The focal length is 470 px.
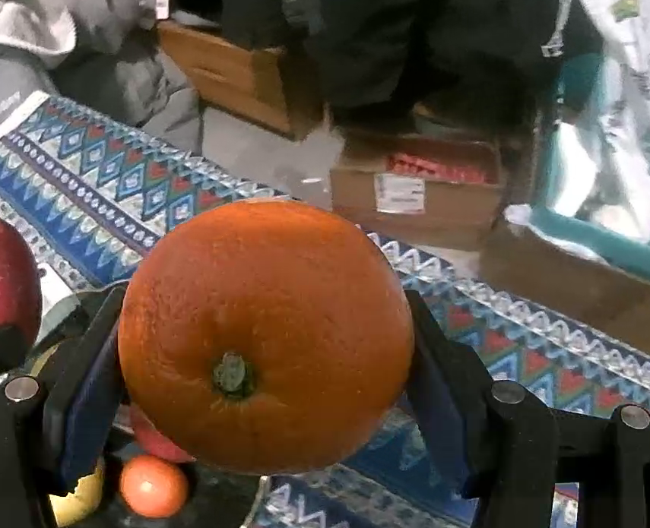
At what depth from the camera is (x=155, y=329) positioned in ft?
0.286

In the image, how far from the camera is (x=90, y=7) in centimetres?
63.4

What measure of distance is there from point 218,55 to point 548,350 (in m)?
0.767

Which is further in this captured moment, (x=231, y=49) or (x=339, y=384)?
(x=231, y=49)

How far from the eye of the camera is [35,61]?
511mm

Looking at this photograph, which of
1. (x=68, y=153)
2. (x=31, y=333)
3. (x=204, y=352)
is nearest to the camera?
(x=204, y=352)

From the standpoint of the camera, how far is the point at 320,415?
8.9 cm

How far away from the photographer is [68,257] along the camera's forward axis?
42.3 cm

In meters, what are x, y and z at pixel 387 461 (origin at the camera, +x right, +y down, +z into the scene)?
(0.045, 0.135, 0.298)

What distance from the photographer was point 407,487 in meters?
0.293

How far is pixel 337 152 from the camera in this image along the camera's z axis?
921mm

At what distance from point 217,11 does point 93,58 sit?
0.291 meters

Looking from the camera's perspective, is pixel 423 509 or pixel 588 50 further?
pixel 588 50

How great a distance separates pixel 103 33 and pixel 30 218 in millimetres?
442

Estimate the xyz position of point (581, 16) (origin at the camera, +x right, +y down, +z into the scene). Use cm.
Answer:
(27.2, -23.3, 37.7)

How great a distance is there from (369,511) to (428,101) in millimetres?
694

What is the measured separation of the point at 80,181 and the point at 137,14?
1.607ft

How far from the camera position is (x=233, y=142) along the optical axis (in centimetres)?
95.5

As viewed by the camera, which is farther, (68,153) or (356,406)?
(68,153)

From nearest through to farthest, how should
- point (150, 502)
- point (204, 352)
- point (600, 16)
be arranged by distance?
point (204, 352)
point (150, 502)
point (600, 16)

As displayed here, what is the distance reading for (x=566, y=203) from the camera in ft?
1.499

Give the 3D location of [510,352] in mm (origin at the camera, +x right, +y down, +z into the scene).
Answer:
(138, 69, 329)

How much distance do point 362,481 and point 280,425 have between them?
0.237 m
